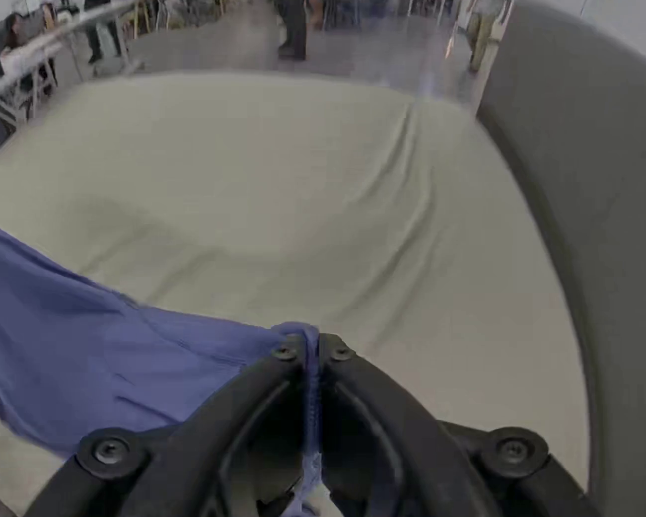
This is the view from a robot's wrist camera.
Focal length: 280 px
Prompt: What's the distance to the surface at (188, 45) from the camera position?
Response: 248.5 centimetres

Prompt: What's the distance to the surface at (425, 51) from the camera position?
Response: 308.6 centimetres

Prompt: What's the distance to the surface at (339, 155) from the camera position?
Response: 67.1 centimetres

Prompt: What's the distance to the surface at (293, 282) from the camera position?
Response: 48.0 centimetres

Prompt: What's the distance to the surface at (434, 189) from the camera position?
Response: 63.8 centimetres

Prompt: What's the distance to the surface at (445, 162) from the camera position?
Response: 70.4 centimetres

